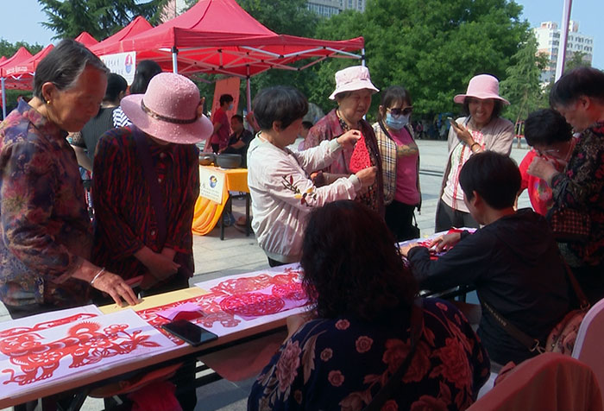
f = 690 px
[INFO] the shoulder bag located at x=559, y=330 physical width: 1 ft.
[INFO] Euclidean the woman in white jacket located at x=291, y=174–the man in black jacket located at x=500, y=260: 3 ft.
